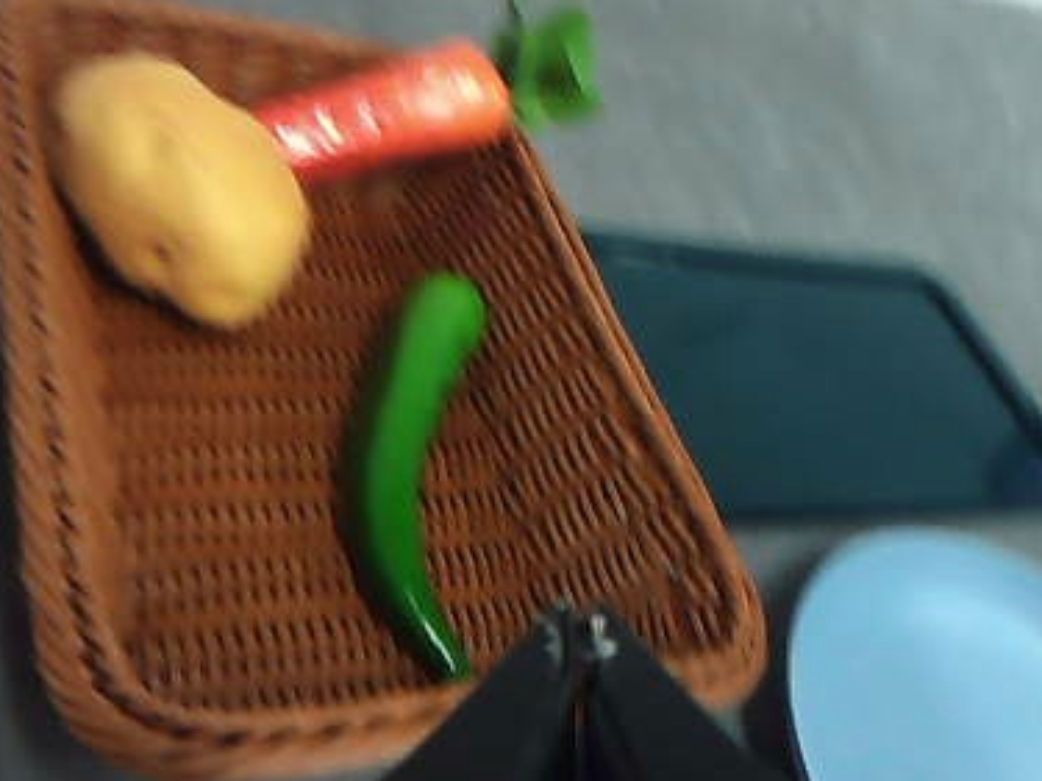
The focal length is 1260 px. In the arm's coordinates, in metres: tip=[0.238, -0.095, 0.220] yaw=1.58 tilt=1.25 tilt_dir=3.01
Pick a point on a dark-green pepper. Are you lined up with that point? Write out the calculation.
Dark-green pepper: at (398, 459)
Going straight down, the gripper lands: below the image
Offset right in the image ≈ 0.013 m
Offset up in the image ≈ 0.196 m
Image right, in the arm's axes = (cos(yaw), sin(yaw)) = (cos(1.58), sin(1.58)) = (-0.009, 1.000)
Image up, in the arm's axes = (-sin(yaw), cos(yaw)) = (-1.000, -0.009)
Move = offset right × image right + offset up × image up = 0.013 × (-0.009, 1.000) + 0.196 × (-1.000, -0.009) = (-0.196, 0.011) m
Target = tip + move = (0.238, -0.095) + (-0.196, 0.011) = (0.042, -0.084) m
Distance to move = √((-0.196)² + 0.011²) = 0.196 m
Lined up (within 0.02 m)? 0.196 ≥ 0.02, so no
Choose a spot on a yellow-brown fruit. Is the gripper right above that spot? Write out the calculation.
Yellow-brown fruit: at (176, 187)
Going straight down, the gripper lands: below the image
Offset right in the image ≈ -0.074 m
Offset up in the image ≈ 0.244 m
Image right, in the arm's axes = (cos(yaw), sin(yaw)) = (cos(1.58), sin(1.58)) = (-0.009, 1.000)
Image up, in the arm's axes = (-sin(yaw), cos(yaw)) = (-1.000, -0.009)
Move = offset right × image right + offset up × image up = -0.074 × (-0.009, 1.000) + 0.244 × (-1.000, -0.009) = (-0.243, -0.076) m
Target = tip + move = (0.238, -0.095) + (-0.243, -0.076) = (-0.005, -0.171) m
Distance to move = √((-0.243)² + (-0.076)²) = 0.255 m
Lined up (within 0.02 m)? 0.255 ≥ 0.02, so no
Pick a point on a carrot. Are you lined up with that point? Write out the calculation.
Carrot: at (387, 115)
Going straight down, the gripper lands: below the image
Offset right in the image ≈ -0.019 m
Offset up in the image ≈ 0.328 m
Image right, in the arm's axes = (cos(yaw), sin(yaw)) = (cos(1.58), sin(1.58)) = (-0.009, 1.000)
Image up, in the arm's axes = (-sin(yaw), cos(yaw)) = (-1.000, -0.009)
Move = offset right × image right + offset up × image up = -0.019 × (-0.009, 1.000) + 0.328 × (-1.000, -0.009) = (-0.328, -0.022) m
Target = tip + move = (0.238, -0.095) + (-0.328, -0.022) = (-0.090, -0.117) m
Distance to move = √((-0.328)² + (-0.022)²) = 0.329 m
Lined up (within 0.02 m)? 0.329 ≥ 0.02, so no
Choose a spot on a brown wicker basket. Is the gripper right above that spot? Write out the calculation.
Brown wicker basket: at (145, 532)
Going straight down, the gripper lands: below the image
Offset right in the image ≈ -0.050 m
Offset up in the image ≈ 0.162 m
Image right, in the arm's axes = (cos(yaw), sin(yaw)) = (cos(1.58), sin(1.58)) = (-0.009, 1.000)
Image up, in the arm's axes = (-sin(yaw), cos(yaw)) = (-1.000, -0.009)
Move = offset right × image right + offset up × image up = -0.050 × (-0.009, 1.000) + 0.162 × (-1.000, -0.009) = (-0.162, -0.051) m
Target = tip + move = (0.238, -0.095) + (-0.162, -0.051) = (0.076, -0.146) m
Distance to move = √((-0.162)² + (-0.051)²) = 0.170 m
Lined up (within 0.02 m)? 0.170 ≥ 0.02, so no
